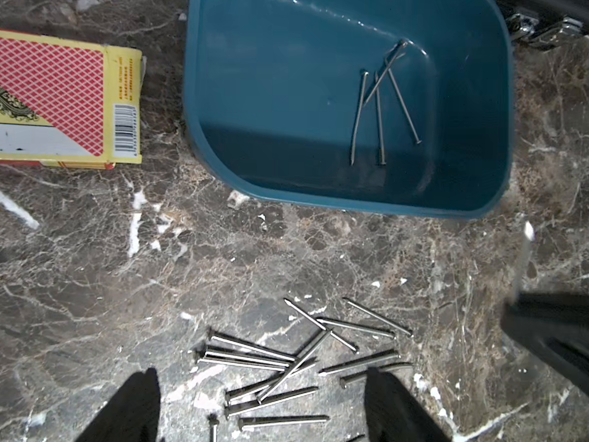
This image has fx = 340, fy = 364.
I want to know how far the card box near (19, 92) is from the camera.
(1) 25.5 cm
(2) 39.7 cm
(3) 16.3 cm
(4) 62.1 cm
(3) 16.3 cm
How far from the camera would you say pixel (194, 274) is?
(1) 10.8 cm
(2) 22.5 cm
(2) 22.5 cm
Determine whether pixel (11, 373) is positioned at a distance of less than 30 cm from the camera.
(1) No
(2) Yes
(2) Yes
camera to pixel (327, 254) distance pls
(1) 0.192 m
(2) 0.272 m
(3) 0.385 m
(2) 0.272 m
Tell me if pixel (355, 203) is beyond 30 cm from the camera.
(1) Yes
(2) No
(2) No
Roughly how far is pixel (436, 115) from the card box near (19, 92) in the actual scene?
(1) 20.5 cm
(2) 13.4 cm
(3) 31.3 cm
(3) 31.3 cm
